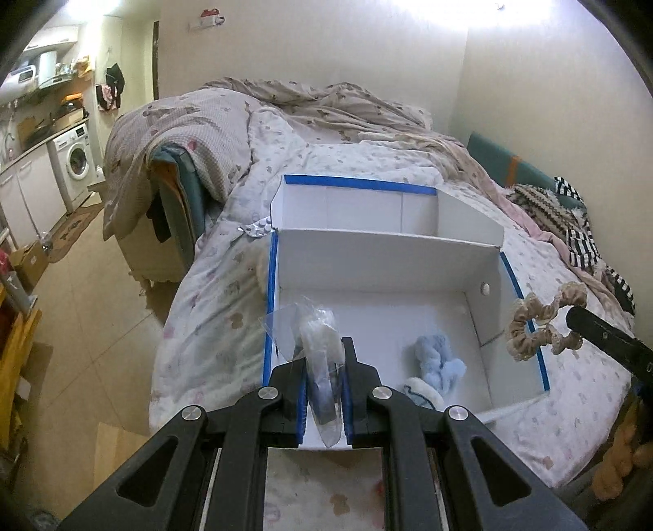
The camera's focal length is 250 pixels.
depth separation the spot at (350, 156) to the spot at (242, 87) = 7.2 in
spatial distance the spot at (242, 87) to the spot at (388, 261) = 56.2 in
farther from viewpoint the spot at (214, 77) vs the spot at (154, 175) = the spot at (214, 77)
farther object (the spot at (395, 213) | the spot at (388, 261)) = the spot at (395, 213)
the spot at (386, 121) depth value = 46.4 in
range the spot at (350, 156) to the spot at (386, 121) = 21.2 in
straight-line distance the spot at (154, 175) to the spot at (395, 213) = 20.4 in
